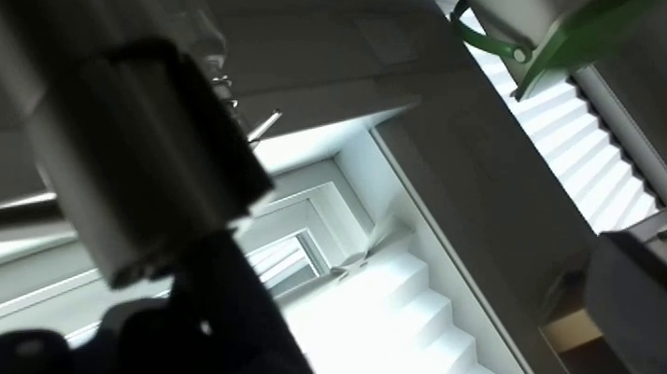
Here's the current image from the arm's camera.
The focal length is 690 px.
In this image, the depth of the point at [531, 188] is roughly 1.112 meters.
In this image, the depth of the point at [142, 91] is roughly 0.120 meters.
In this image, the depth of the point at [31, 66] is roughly 0.117 meters.
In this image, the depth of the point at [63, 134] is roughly 0.116 meters.
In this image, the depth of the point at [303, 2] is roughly 0.830 meters.
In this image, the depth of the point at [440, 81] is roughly 1.068 meters.
